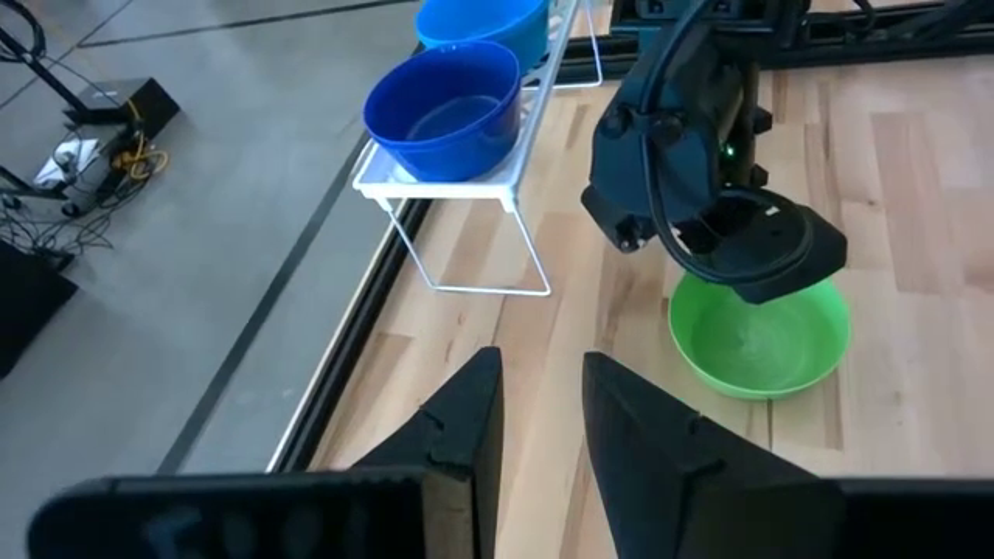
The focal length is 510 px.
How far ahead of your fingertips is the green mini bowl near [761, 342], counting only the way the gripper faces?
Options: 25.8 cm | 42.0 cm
25.8 cm
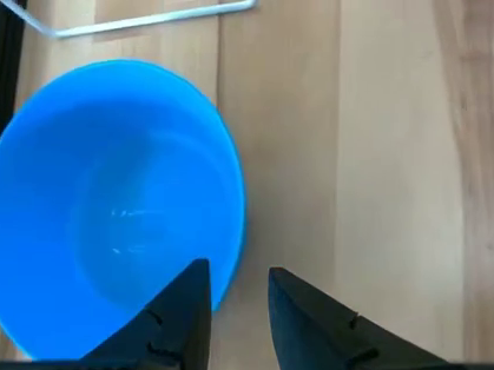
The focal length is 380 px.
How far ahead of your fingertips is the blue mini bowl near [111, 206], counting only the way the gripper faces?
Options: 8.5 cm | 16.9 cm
8.5 cm
